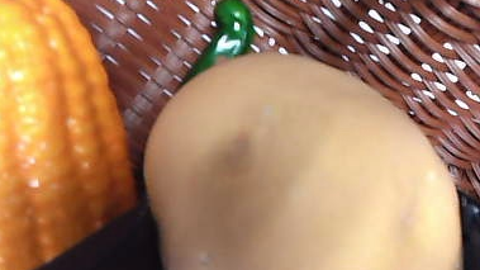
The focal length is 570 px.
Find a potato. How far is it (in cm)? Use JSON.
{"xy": [305, 208], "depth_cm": 9.8}
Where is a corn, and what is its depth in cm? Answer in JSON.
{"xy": [13, 164], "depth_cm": 13.1}
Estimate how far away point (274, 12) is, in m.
0.19
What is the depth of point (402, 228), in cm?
10.2
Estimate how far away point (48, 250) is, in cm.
13.3
